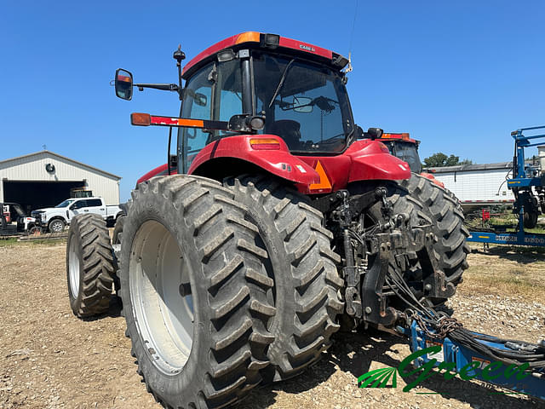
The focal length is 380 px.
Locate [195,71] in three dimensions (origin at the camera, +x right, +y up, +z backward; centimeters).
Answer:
(-80, 138, -397)

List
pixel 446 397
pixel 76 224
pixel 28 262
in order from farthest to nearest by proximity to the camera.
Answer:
pixel 28 262, pixel 76 224, pixel 446 397

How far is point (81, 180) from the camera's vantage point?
93.1 feet

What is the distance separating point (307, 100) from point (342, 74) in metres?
0.66

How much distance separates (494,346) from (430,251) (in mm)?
876

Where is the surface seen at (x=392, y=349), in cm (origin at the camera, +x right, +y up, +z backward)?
(110, -133, -352)

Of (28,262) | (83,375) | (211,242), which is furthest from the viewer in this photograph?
(28,262)

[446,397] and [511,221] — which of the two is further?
[511,221]

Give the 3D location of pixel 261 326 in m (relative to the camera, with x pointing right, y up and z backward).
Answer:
(-0.06, -0.72, -2.26)

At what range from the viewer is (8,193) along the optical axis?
3120 cm

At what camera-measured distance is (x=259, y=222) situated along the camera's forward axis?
8.38 feet

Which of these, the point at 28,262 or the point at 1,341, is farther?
the point at 28,262

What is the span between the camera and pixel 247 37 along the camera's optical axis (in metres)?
3.23

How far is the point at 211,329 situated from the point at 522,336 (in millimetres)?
3401

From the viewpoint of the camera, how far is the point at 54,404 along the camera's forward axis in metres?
2.85

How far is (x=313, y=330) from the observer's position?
2.40 meters

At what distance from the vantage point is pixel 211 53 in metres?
3.55

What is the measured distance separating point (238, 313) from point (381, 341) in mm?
2064

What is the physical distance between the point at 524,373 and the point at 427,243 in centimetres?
112

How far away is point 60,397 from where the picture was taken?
2951mm

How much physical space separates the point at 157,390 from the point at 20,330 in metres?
2.83

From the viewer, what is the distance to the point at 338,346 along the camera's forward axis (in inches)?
140
